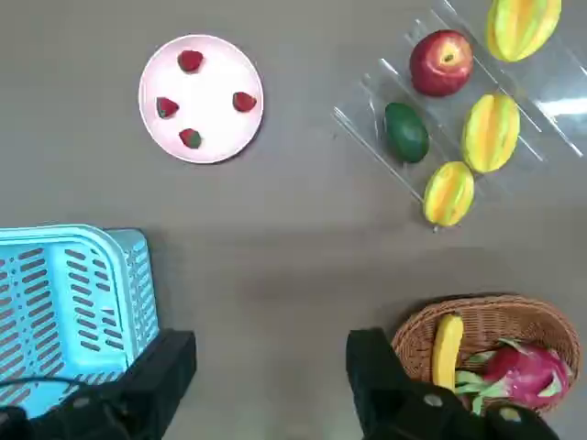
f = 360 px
From where this photo was taken, how far away is the blue basket near (65, 302)? I need it in metres. -> 0.630 meters.
Determine whether the surface at (2, 172) is positioned farther from the camera than the surface at (469, 139). -> Yes.
The star fruits near (448, 192) to the blue basket near (65, 302), how far? I need it in metres. -> 0.678 meters.
Could you estimate how far the surface at (479, 130) is from the camera? I need it in metres. -> 0.472 meters.
